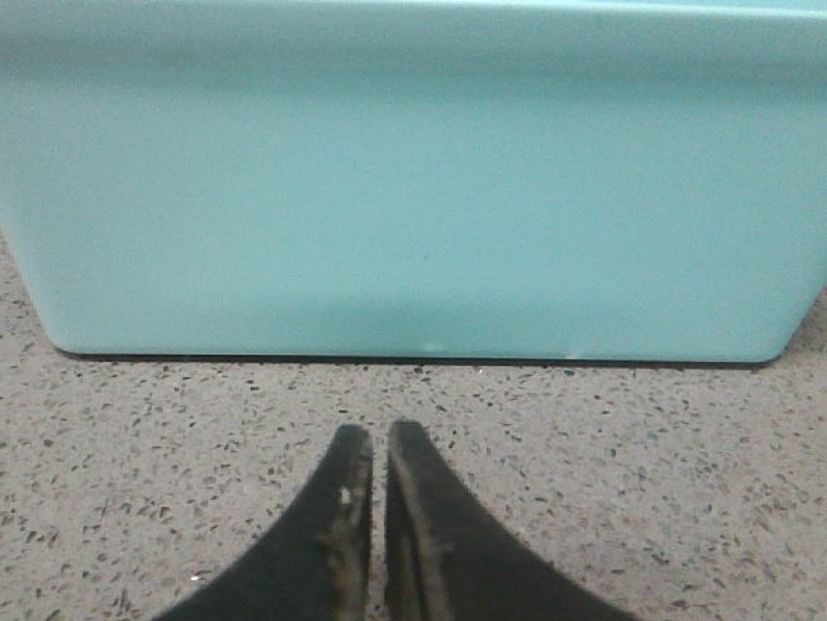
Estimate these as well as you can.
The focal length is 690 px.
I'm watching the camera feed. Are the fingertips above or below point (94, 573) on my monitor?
above
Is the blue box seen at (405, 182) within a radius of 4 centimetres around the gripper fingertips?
no
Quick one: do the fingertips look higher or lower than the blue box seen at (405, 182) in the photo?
lower
